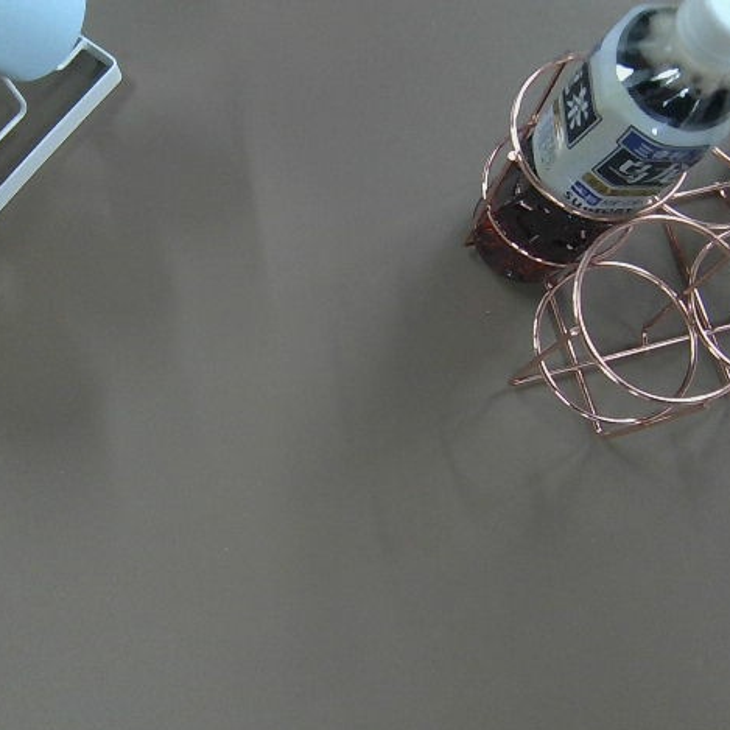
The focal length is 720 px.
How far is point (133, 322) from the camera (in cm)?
41.8
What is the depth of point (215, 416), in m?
0.409
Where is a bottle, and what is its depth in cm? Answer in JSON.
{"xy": [657, 94], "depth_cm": 26.0}
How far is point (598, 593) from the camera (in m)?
0.402
